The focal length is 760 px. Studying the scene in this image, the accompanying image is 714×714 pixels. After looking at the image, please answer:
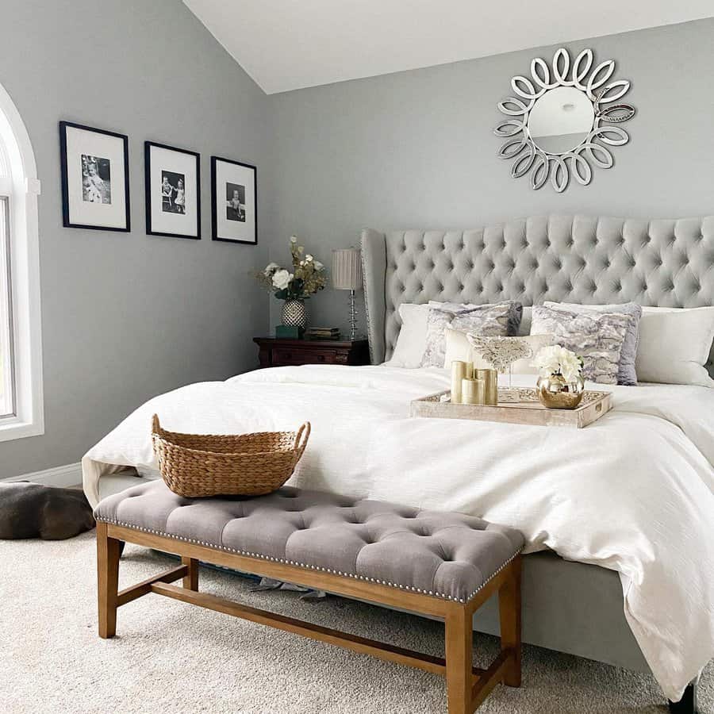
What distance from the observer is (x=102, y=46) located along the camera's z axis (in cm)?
436

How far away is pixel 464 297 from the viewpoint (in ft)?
15.8

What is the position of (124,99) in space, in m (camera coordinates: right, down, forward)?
(-1.38, -1.53, 4.52)

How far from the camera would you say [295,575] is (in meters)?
2.12

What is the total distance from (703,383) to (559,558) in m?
1.97

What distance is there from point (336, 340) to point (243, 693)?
10.7 ft

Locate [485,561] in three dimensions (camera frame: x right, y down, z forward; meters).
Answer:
(0.32, 0.52, 1.92)

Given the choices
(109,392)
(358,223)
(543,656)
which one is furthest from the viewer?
(358,223)

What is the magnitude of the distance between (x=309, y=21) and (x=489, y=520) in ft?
12.4

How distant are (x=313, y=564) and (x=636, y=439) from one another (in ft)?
3.44

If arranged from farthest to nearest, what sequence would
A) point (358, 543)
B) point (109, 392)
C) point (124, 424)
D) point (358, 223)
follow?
point (358, 223) → point (109, 392) → point (124, 424) → point (358, 543)

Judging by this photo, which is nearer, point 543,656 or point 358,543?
point 358,543

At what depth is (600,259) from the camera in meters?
4.37

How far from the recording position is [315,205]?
18.2 feet

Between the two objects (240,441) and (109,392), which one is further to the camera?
(109,392)

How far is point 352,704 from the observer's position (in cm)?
212

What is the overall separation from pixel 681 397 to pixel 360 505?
1.56 metres

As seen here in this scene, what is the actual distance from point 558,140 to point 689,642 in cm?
337

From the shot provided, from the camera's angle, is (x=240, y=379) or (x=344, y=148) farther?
(x=344, y=148)

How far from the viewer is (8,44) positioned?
152 inches

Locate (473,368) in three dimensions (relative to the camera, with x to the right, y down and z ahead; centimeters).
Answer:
(42, 4, 275)

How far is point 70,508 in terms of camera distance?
354 cm

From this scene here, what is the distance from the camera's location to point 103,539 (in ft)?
8.19
